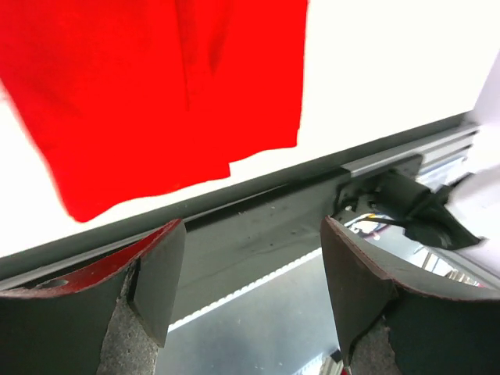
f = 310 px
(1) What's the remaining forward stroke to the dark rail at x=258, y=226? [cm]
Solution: 10.7 centimetres
